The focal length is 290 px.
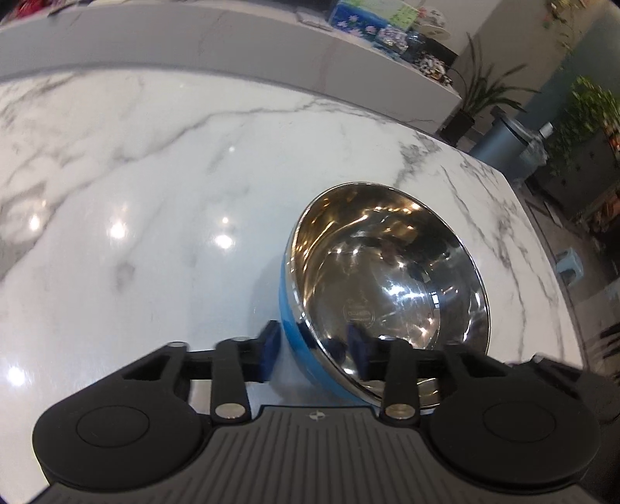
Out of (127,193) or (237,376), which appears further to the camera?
(127,193)

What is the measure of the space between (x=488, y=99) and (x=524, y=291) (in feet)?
4.931

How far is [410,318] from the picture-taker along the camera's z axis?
0.169 metres

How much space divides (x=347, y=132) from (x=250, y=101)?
4.81 inches

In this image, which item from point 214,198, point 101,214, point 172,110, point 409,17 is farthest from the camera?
point 409,17

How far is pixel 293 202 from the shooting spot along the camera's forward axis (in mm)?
234

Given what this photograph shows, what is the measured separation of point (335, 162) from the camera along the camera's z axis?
0.286m

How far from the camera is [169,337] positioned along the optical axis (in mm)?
147

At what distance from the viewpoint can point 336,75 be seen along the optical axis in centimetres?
112.6

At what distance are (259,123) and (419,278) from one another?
0.220 m

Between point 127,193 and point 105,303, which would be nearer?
point 105,303

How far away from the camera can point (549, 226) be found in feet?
5.906

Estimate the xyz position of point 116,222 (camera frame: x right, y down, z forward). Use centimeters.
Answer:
(-13.7, -2.5, 16.4)

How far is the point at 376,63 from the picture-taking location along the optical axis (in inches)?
42.45

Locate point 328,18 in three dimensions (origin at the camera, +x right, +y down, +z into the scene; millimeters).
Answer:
(62, -1161, 1044)

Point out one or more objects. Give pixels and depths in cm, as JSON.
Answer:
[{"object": "glossy desk", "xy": [154, 174], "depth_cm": 19.5}, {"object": "bowl", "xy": [387, 279], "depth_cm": 17.4}]

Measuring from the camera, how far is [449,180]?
1.240 ft

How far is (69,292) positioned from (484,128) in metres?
2.203
